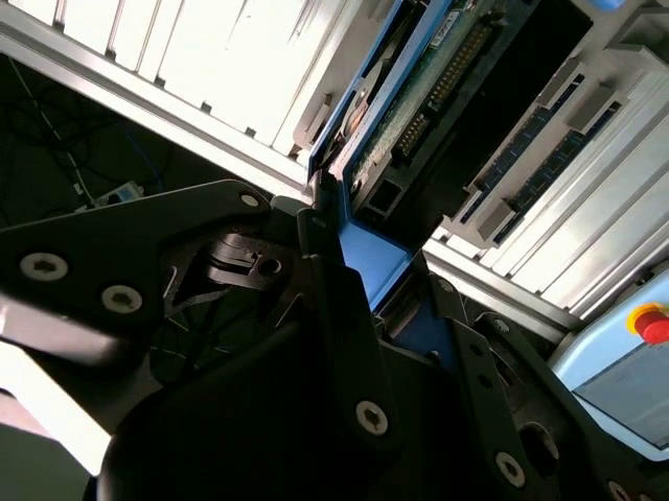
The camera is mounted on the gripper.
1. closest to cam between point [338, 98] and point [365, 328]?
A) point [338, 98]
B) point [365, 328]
B) point [365, 328]
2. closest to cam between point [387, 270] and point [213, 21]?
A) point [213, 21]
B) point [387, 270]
B) point [387, 270]
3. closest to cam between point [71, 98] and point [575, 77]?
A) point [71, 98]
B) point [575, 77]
B) point [575, 77]
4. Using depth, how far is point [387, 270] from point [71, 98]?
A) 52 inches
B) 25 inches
A) 52 inches
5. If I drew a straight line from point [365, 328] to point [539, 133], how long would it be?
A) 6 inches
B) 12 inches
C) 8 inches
B) 12 inches
